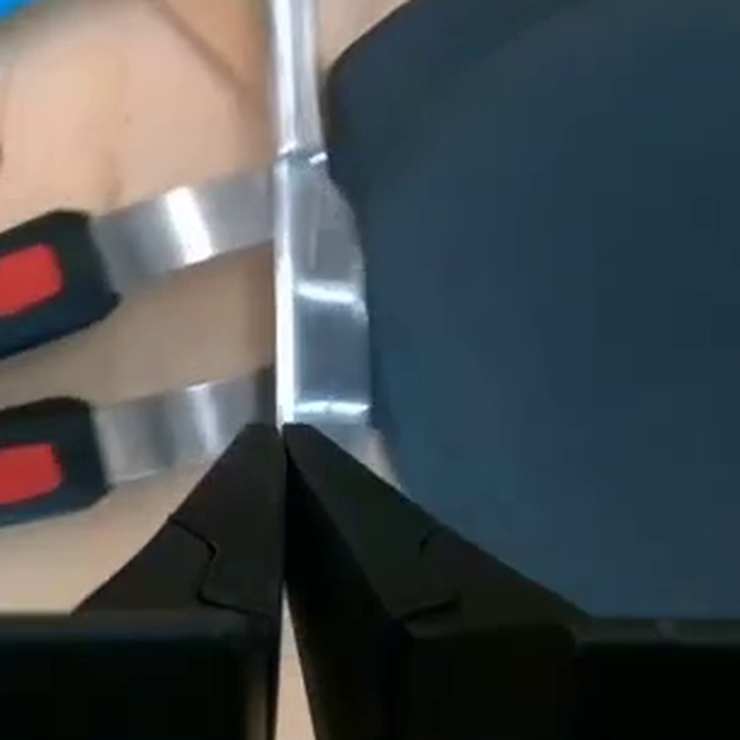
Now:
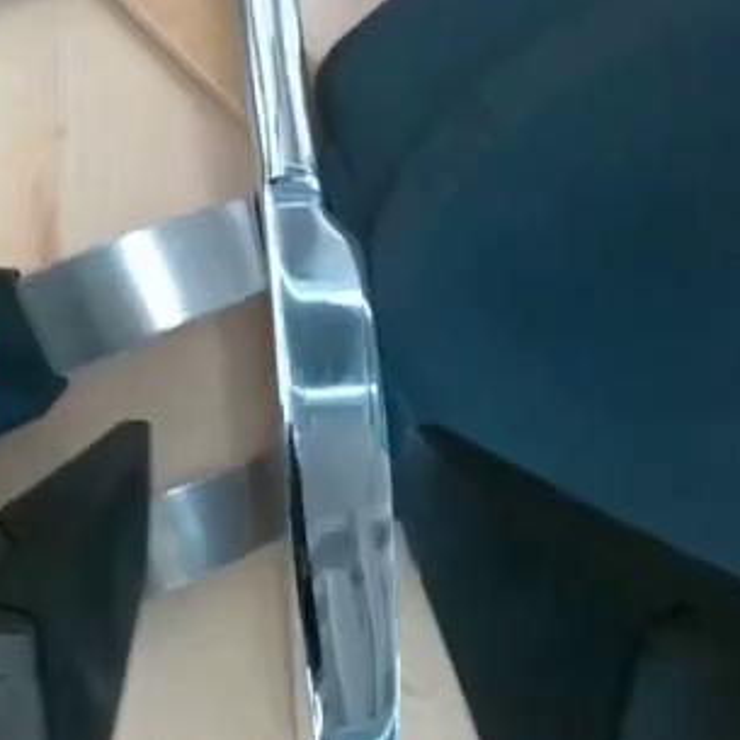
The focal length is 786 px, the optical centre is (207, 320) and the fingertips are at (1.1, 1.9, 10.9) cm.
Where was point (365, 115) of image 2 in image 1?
[363, 107]
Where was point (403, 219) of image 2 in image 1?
[390, 187]
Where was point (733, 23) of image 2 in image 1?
[632, 46]
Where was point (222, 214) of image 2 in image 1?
[244, 178]
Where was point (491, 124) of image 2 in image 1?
[457, 115]
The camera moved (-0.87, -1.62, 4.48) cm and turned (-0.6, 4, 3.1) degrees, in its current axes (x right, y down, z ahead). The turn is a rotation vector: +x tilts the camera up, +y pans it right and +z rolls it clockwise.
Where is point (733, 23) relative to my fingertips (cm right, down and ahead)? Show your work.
Same point in image 1: (632, 46)
Lens distortion: small
Corrected for the turn = (632, 46) rotated by (0.6, -4, -3.1) degrees = (550, 26)
Shift in x = 550 − 733 = -183 px
Pixels from centre = 550 − 207 = 343 px
Depth = (focal length × move right − pixels from centre × move ahead) ÷ shift = (786 × (-0.87) − 343 × 4.48) ÷ (-183) = (-683.82 − 1536.64) ÷ (-183) = -2220.46 ÷ (-183) = 12.1 cm
Right of the camera = (x − centre x) × depth ÷ focal length = (733 − 207) × 12.1 ÷ 786 = 8.1 cm
Down from the camera = (y − centre y) × depth ÷ focal length = (23 − 320) × 12.1 ÷ 786 = -4.6 cm
Offset = (right, down, depth) − fingertips = (8.1, -4.6, 12.1) − (1.1, 1.9, 10.9) = (7.0, -6.5, 1.2) cm
Between the fingers? no
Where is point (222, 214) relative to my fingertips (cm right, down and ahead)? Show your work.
Same point in image 1: (244, 178)
Lens distortion: small
Corrected for the turn = (244, 178) rotated by (0.6, -4, -3.1) degrees = (181, 169)
Shift in y = 169 − 214 = -45 px
Pixels from centre = 169 − 320 = -151 px
Depth = (focal length × move down − pixels from centre × move ahead) ÷ shift = (786 × (-1.62) − (-151) × 4.48) ÷ (-45) = (-1273.32 − (-676.48)) ÷ (-45) = -596.84 ÷ (-45) = 13.3 cm
Right of the camera = (x − centre x) × depth ÷ focal length = (222 − 207) × 13.3 ÷ 786 = 0.3 cm
Down from the camera = (y − centre y) × depth ÷ focal length = (214 − 320) × 13.3 ÷ 786 = -1.8 cm
Offset = (right, down, depth) − fingertips = (0.3, -1.8, 13.3) − (1.1, 1.9, 10.9) = (-0.8, -3.7, 2.4) cm
Between the fingers? no
